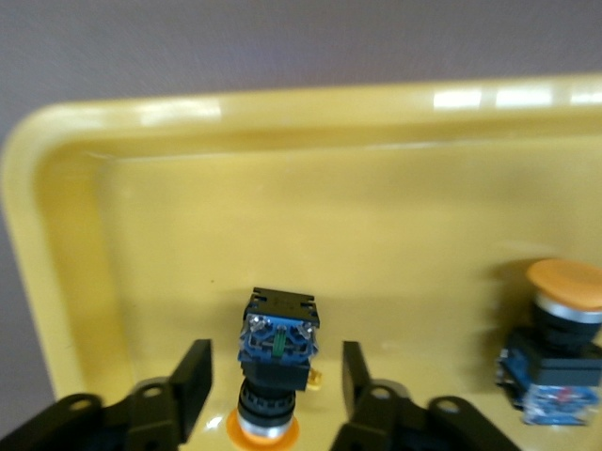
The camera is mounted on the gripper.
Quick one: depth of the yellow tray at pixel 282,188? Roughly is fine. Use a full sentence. The picture puts the yellow tray at pixel 282,188 at a depth of 7 inches.
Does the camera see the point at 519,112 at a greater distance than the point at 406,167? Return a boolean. false
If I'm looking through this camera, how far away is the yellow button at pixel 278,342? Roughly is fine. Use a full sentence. The yellow button at pixel 278,342 lies at roughly 7 inches from the camera.
